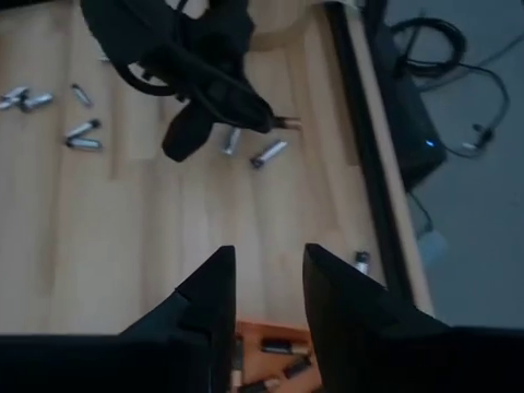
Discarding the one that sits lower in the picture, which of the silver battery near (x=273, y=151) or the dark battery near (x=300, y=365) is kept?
the silver battery

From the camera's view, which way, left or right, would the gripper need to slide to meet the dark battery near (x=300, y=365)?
right

